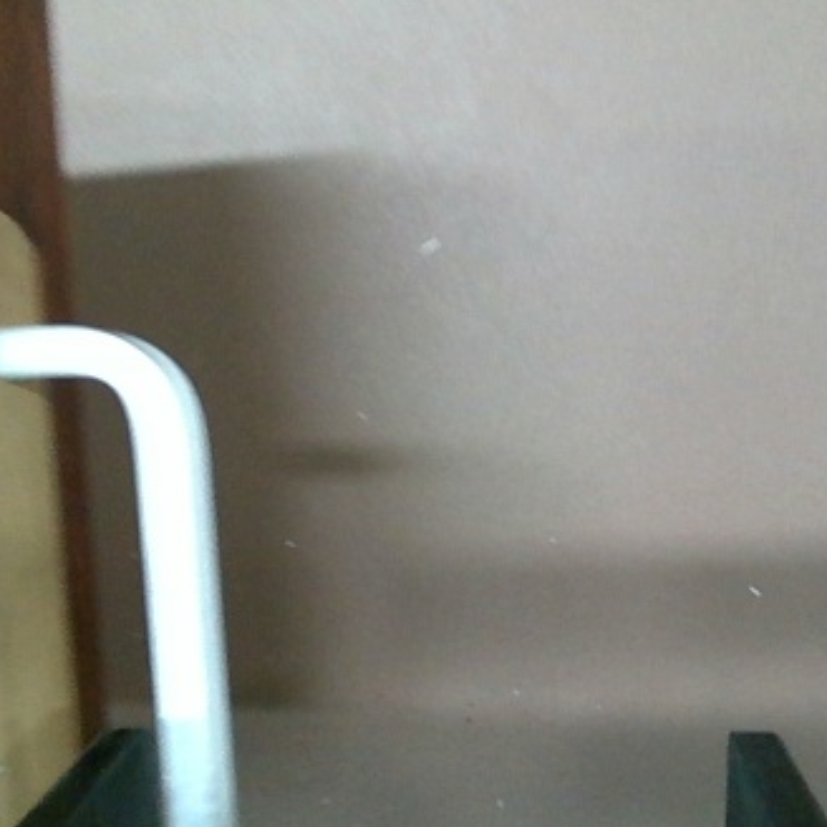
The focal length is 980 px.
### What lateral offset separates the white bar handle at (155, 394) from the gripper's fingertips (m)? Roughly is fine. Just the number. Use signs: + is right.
-0.04

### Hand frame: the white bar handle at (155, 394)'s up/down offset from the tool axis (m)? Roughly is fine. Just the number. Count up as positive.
0.07

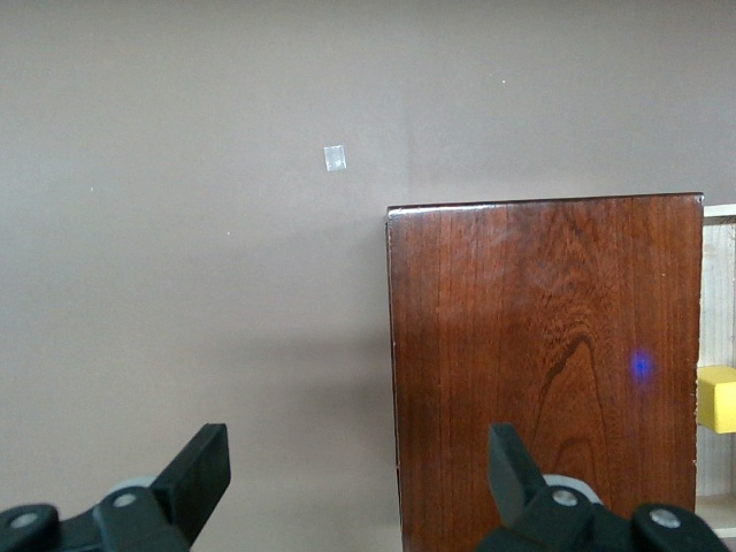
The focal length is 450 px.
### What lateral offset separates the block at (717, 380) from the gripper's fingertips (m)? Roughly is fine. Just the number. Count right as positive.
0.34

